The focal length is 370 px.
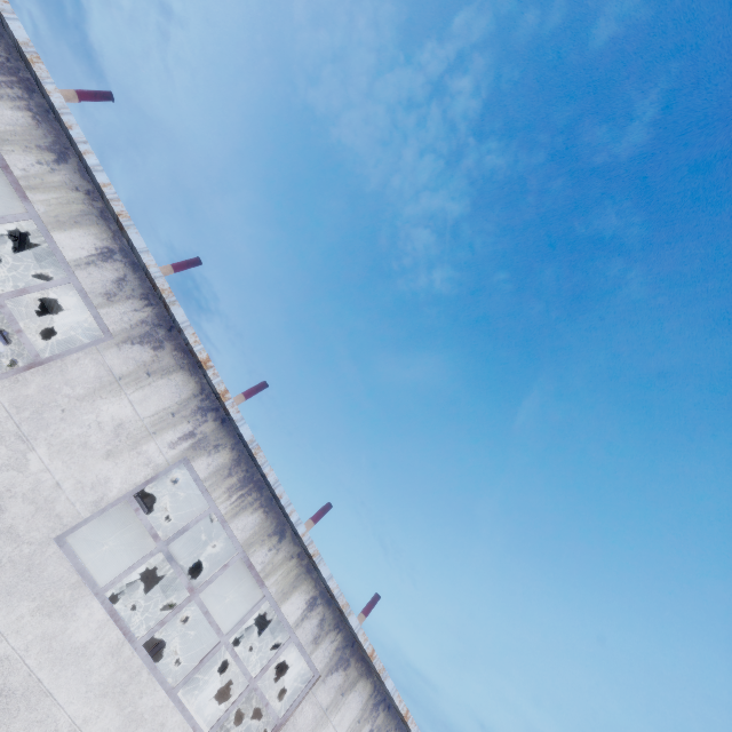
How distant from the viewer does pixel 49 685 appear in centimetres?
523

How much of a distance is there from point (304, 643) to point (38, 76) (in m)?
11.3

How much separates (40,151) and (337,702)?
12.0 metres

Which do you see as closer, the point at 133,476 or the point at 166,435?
the point at 133,476

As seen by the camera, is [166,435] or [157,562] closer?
[166,435]

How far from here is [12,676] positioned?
16.5 ft

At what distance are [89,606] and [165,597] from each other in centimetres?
3891

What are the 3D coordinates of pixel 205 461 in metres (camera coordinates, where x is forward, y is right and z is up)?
(6.96, -3.06, -1.82)

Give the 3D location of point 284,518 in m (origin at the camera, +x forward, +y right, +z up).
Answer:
(7.79, -1.74, -3.25)

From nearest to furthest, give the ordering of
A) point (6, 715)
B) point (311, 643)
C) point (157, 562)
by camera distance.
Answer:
point (6, 715) → point (311, 643) → point (157, 562)

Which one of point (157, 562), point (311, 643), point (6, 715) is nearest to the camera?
point (6, 715)

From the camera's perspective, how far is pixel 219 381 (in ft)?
22.7

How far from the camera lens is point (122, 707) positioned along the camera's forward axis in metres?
5.70

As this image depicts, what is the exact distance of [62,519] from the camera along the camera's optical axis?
557cm

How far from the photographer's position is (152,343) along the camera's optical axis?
21.9 ft

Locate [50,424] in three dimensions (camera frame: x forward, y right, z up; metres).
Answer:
(5.64, -4.85, -0.91)

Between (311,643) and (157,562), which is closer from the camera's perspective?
(311,643)

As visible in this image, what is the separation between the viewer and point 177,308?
21.8 feet

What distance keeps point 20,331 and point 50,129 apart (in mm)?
3487

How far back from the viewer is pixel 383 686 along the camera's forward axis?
8.58m

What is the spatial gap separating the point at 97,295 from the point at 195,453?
10.6 feet

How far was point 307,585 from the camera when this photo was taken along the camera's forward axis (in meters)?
7.91

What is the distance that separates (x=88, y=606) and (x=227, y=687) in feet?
66.6
